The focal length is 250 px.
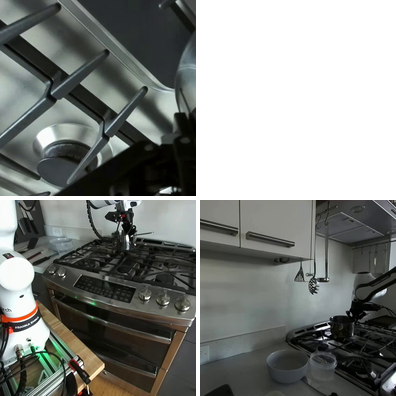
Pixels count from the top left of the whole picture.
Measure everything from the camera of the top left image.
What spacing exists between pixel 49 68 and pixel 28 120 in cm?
6.2

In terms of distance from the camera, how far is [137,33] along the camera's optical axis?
260mm

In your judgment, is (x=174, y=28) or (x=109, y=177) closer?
(x=109, y=177)

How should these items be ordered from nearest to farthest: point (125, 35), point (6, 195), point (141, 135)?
point (125, 35), point (141, 135), point (6, 195)

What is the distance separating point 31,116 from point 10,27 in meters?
0.098

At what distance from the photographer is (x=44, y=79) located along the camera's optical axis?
0.287 metres

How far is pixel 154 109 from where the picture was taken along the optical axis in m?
0.407

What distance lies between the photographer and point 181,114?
0.155 m

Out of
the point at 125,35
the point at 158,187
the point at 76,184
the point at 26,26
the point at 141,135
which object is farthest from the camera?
the point at 141,135

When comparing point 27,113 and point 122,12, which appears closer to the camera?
point 122,12

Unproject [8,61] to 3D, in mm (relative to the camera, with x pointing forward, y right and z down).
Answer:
(343, -109, -46)

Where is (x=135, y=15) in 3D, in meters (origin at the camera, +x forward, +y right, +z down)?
(0.248, 0.037, -0.081)

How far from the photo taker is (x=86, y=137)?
405 millimetres

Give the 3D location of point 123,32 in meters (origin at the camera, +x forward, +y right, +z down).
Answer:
(0.262, 0.027, -0.067)

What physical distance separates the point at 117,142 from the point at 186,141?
0.274 metres

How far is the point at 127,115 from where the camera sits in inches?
10.90

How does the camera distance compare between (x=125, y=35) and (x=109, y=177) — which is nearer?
(x=109, y=177)

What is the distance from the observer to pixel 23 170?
0.359m

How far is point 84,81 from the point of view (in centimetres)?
38.5

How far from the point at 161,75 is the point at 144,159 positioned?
19.5 centimetres

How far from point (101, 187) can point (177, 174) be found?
0.096 ft

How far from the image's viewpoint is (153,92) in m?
0.386

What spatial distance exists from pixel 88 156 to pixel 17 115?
0.457 feet
